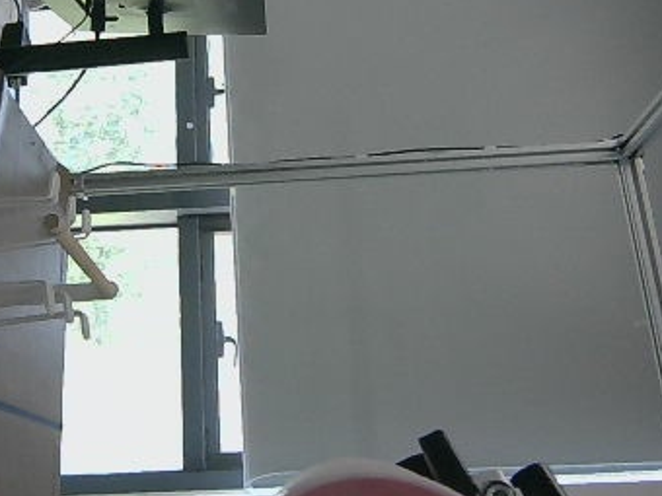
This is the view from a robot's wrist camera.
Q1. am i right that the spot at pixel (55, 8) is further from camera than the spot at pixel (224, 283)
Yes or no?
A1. No

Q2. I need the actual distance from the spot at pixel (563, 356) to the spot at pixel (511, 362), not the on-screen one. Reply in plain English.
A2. The Euclidean distance from the spot at pixel (563, 356) to the spot at pixel (511, 362) measures 15 centimetres.

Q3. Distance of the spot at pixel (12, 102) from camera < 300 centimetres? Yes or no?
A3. Yes

